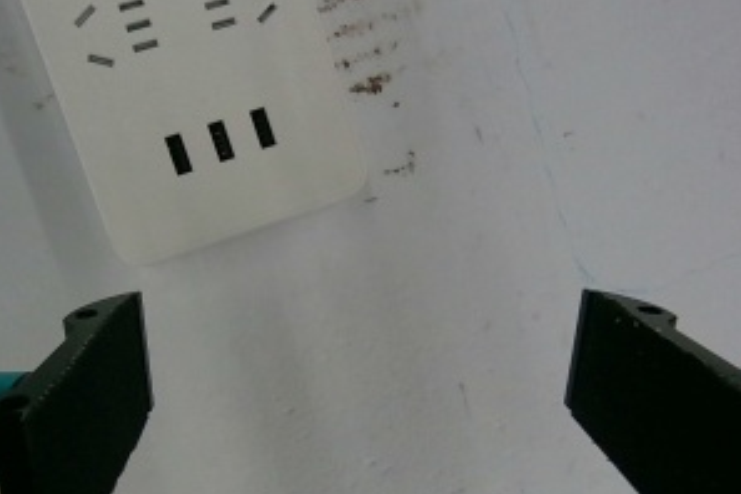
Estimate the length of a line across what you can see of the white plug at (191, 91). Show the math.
Actual size ~ 8.3 cm
Endpoints: (71, 132), (327, 46)
Size in the image = sqrt((327 - 71)**2 + (132 - 46)**2) = 270 px
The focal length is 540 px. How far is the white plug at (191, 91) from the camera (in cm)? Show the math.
Distance = focal length * actual size / size in the image = 540 * 8.3 / 270 = 16.6 cm
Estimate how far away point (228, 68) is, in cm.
16.8
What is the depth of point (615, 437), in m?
0.091
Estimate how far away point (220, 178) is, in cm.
16.9
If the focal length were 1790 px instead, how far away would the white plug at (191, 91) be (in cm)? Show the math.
Distance = focal length * actual size / size in the image = 1790 * 8.3 / 270 = 55.0 cm
